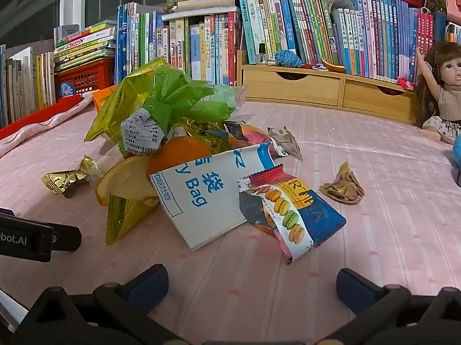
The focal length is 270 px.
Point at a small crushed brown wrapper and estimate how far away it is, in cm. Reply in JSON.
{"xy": [344, 189], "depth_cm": 21.9}
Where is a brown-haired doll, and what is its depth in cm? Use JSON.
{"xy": [453, 95], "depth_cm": 40.4}
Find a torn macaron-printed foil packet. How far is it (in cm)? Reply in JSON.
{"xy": [289, 212], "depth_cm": 16.6}
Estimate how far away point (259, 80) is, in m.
0.578
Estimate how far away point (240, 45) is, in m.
0.571
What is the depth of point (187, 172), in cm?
18.8
